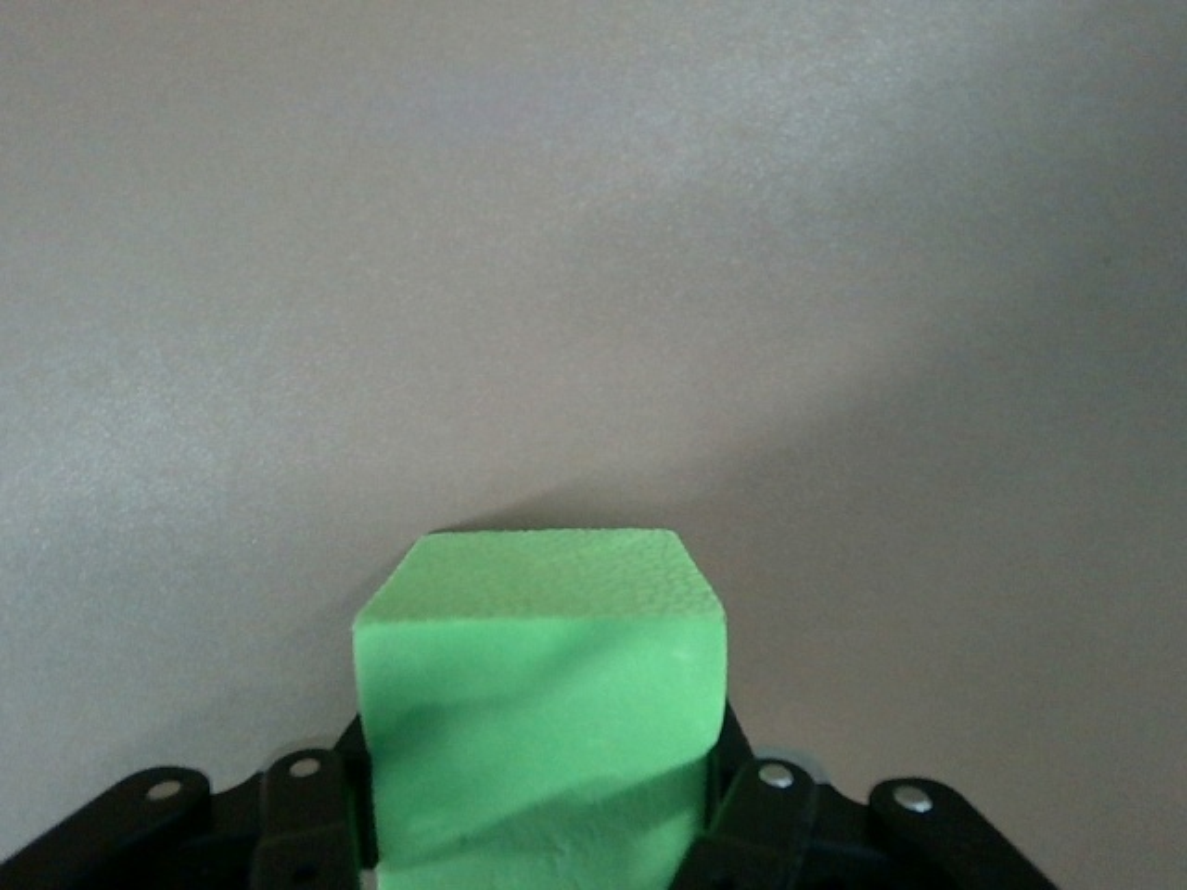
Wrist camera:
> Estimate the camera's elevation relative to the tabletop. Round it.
It's 0.17 meters up.
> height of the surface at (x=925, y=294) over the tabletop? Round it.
It's 0.00 meters up.
